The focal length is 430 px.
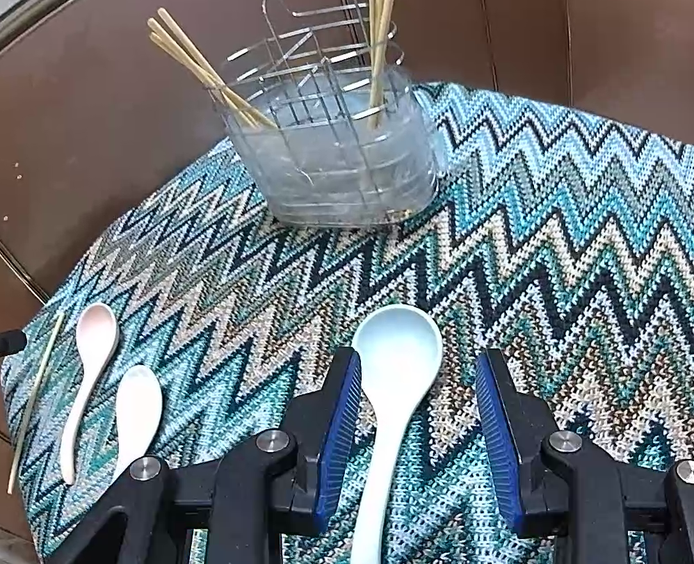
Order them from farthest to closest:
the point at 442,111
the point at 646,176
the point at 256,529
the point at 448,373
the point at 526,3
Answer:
the point at 526,3 → the point at 442,111 → the point at 646,176 → the point at 448,373 → the point at 256,529

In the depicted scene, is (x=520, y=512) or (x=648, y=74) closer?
(x=520, y=512)

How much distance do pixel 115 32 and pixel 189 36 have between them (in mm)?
95

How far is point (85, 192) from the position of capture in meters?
0.455

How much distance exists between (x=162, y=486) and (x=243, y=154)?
269 mm

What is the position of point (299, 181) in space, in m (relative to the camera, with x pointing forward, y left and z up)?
(0.295, 0.035, 0.070)

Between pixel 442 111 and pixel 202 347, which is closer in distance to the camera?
pixel 202 347

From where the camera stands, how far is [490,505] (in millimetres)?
165

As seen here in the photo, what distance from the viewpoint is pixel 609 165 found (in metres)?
0.277

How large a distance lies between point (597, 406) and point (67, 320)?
1.496ft

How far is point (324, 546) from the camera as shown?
0.584ft

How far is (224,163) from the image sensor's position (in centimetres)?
46.8

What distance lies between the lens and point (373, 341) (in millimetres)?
228

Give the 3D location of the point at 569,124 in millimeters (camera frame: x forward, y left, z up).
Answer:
(325, -194, 140)

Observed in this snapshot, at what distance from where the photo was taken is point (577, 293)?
21.8 centimetres

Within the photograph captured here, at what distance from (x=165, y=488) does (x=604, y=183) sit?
317mm

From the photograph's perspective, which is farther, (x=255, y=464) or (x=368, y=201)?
(x=368, y=201)

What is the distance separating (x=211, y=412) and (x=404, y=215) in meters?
0.187

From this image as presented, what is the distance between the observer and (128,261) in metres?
0.400

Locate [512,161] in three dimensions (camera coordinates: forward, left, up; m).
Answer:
(0.314, -0.131, 0.096)

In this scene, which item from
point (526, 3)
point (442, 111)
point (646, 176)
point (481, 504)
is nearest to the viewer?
point (481, 504)

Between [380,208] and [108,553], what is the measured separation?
10.42 inches

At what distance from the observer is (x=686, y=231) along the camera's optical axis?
21.4 cm
